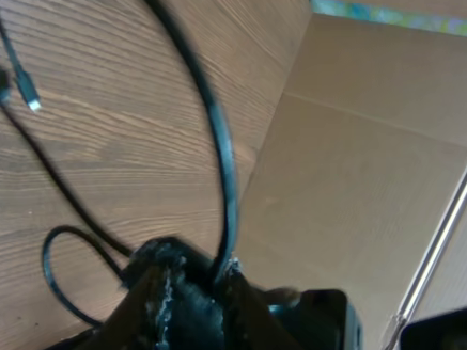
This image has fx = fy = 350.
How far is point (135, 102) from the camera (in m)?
0.476
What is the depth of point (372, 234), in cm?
78.4
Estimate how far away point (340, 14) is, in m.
0.837
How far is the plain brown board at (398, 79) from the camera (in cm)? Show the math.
Actual size ~ 21.0 cm
Opposite edges: (386, 122), (413, 30)
Size in the image = sqrt((413 - 386)**2 + (122 - 30)**2) = 96 px
Distance from the camera = focal length * actual size / size in the image = 350 * 21.0 / 96 = 76.6 cm
